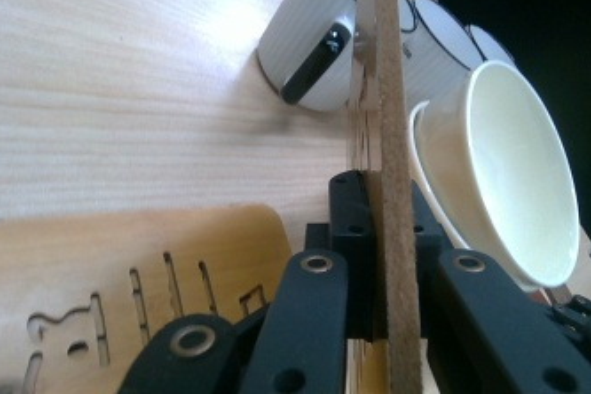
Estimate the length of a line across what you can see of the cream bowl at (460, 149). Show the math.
True span ≈ 10.8 cm
Opposite edges: (449, 92), (563, 281)
Span in the image = √((563 - 449)² + (281 - 92)²) = 221 px
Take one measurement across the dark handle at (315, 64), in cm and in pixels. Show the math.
True span ≈ 5.7 cm
Opposite edges: (285, 101), (345, 28)
Span in the image = √((345 - 285)² + (101 - 28)²) = 94 px
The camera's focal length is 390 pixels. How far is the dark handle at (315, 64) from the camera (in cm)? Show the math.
Depth = focal length × true span / span in the image = 390 × 5.7 / 94 = 23.6 cm
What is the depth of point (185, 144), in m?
0.222
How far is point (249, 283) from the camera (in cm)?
19.3
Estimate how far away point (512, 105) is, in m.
0.234
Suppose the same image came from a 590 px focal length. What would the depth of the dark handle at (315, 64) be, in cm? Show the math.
Depth = focal length × true span / span in the image = 590 × 5.7 / 94 = 35.8 cm
